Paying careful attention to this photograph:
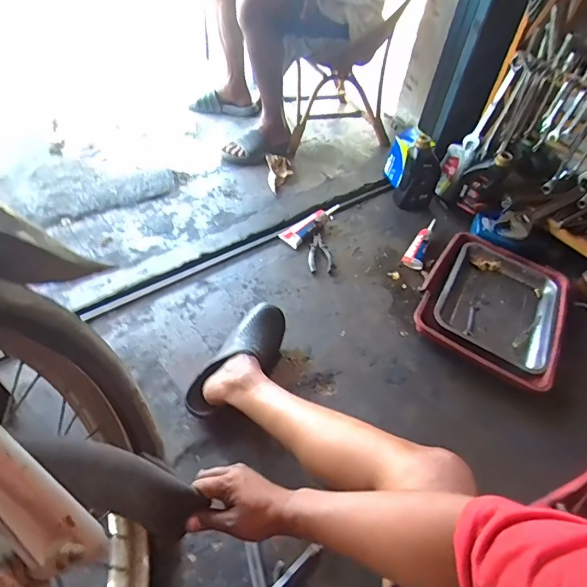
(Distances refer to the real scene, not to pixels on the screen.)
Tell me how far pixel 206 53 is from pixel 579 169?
74.84 inches

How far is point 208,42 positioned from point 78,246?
5.516 feet

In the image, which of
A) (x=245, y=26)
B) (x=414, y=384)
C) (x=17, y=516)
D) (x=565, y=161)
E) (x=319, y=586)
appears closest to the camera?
(x=17, y=516)

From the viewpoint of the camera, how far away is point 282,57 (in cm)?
128.4

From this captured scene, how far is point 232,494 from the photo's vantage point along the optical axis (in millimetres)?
486

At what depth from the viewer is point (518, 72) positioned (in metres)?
1.11

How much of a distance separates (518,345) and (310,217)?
64.5 centimetres

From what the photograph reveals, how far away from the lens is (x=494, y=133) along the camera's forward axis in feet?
4.01

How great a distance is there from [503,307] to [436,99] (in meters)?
0.76

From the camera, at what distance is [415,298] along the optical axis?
1084 millimetres

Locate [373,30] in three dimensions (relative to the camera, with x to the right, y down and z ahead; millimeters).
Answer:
(249, -822, 1317)

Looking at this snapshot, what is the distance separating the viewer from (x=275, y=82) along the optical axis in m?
1.32

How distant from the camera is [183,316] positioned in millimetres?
977

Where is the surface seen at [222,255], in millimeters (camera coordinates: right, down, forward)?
(-192, -101, 1133)

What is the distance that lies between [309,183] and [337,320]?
1.869ft

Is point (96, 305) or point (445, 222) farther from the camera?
point (445, 222)

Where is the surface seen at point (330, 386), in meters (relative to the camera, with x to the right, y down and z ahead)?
(0.079, 0.198, 0.898)

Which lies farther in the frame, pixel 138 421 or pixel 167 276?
pixel 167 276

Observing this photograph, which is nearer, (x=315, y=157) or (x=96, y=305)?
(x=96, y=305)

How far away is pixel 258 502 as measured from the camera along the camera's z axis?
483 mm

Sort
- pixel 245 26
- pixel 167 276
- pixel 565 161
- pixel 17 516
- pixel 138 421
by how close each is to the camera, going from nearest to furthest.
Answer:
pixel 17 516 → pixel 138 421 → pixel 167 276 → pixel 245 26 → pixel 565 161

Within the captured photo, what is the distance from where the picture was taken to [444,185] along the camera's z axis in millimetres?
1391

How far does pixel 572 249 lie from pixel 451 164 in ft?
1.47
